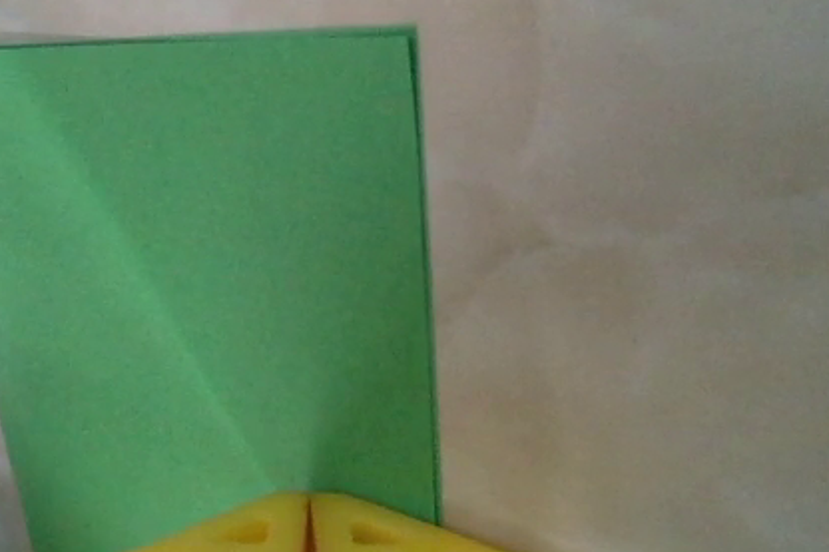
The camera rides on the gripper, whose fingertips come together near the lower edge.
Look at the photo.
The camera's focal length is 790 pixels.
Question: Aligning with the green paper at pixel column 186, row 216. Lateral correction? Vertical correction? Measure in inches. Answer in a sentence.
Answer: To aim the arm at the green paper, jog it 0.6 inches left and 1.4 inches up.

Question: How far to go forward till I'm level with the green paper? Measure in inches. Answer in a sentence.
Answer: Counting only the direction the gripper points, the green paper is ahead of the jaw tips by 0.6 inches.

